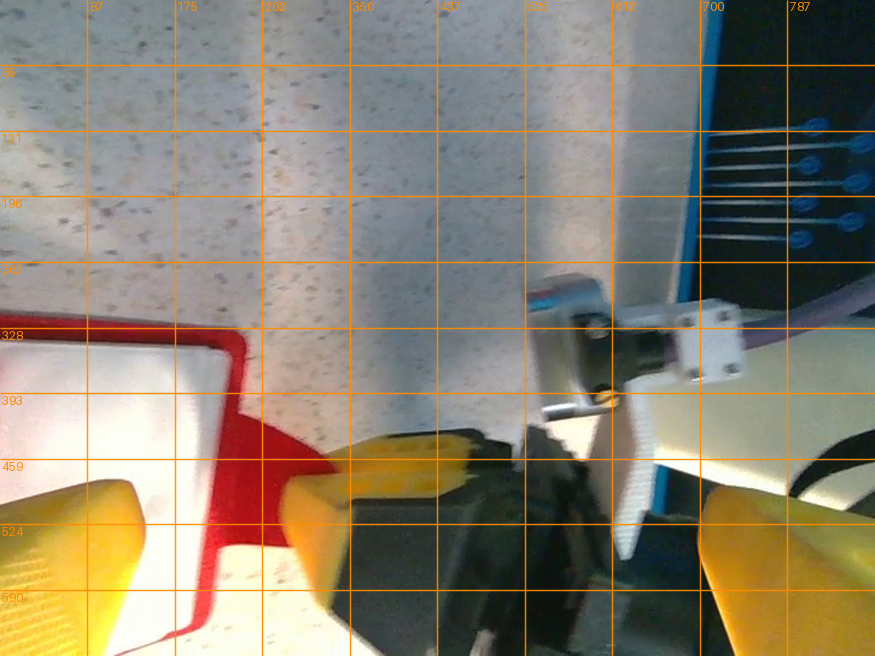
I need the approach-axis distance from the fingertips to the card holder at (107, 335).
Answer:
Something like 7.6 cm.
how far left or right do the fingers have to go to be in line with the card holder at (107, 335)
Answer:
About 9.3 cm left, I think.
